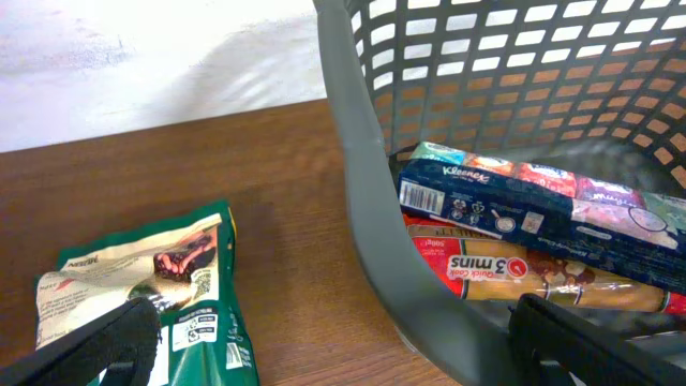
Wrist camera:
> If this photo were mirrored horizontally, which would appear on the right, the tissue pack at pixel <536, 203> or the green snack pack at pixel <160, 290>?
The green snack pack.
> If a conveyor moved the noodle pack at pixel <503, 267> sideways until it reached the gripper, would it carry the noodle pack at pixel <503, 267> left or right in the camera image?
Left.
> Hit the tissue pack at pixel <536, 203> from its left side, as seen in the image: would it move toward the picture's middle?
No.
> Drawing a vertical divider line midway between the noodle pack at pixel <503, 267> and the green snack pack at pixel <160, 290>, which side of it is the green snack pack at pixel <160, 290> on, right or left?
Left.
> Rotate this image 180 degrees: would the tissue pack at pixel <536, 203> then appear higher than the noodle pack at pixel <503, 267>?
No.
